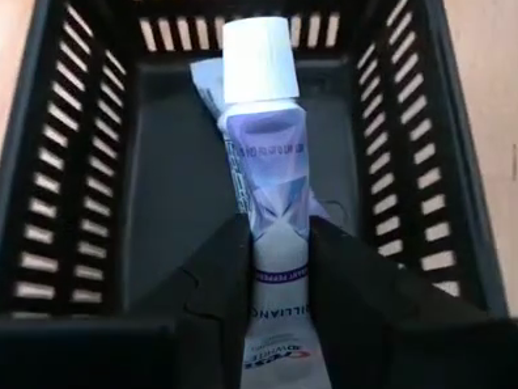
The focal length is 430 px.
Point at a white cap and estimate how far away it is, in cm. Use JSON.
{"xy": [259, 72], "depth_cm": 9.1}
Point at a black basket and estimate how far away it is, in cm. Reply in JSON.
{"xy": [114, 197], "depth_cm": 14.5}
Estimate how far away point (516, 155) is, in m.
0.15
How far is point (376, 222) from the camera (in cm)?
13.5
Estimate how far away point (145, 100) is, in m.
0.17
